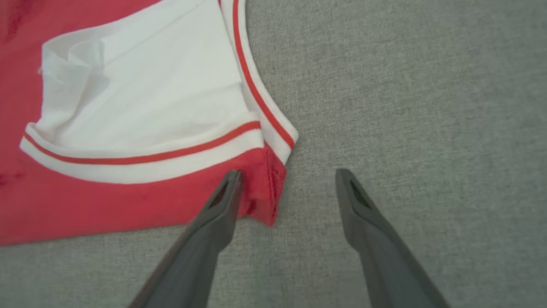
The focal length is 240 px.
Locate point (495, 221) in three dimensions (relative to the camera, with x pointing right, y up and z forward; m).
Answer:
(0.086, -0.026, 0.089)

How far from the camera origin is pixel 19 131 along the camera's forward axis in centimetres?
16.6

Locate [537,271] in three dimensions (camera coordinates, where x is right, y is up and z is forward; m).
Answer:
(0.099, -0.044, 0.082)

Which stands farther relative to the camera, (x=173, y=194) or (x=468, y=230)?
(x=173, y=194)

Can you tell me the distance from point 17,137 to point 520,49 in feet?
0.98

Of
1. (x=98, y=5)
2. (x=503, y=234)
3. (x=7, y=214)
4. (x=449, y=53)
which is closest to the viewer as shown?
(x=503, y=234)

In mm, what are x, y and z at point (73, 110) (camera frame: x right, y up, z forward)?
(-126, 27, 152)

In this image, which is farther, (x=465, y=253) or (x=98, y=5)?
(x=98, y=5)

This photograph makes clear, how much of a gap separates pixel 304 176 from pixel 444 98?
0.235ft

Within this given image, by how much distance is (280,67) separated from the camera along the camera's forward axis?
0.426 ft

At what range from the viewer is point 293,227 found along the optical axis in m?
0.11

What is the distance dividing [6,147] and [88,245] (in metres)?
0.11

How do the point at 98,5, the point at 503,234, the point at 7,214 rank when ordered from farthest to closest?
the point at 98,5
the point at 7,214
the point at 503,234

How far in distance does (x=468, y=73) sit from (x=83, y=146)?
20.8cm

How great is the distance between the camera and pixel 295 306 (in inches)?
4.08

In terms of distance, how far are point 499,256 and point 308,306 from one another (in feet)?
0.25

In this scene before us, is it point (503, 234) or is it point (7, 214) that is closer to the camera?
point (503, 234)

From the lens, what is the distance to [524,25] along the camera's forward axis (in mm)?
106

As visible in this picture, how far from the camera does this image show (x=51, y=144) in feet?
0.49

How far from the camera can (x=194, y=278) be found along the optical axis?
64 mm

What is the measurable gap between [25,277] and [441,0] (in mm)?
288

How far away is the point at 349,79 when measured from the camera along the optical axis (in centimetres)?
11.9

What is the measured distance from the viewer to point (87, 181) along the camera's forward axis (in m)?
0.14
